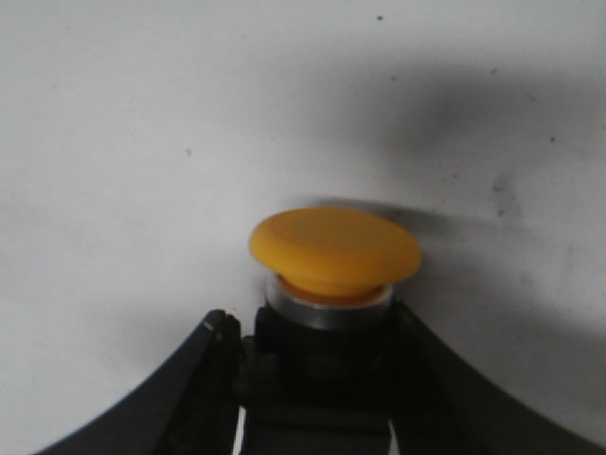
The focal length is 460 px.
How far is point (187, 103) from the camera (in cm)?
14.0
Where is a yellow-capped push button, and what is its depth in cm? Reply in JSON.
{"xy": [331, 251], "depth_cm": 9.9}
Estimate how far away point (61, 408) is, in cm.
16.7
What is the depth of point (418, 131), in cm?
12.9
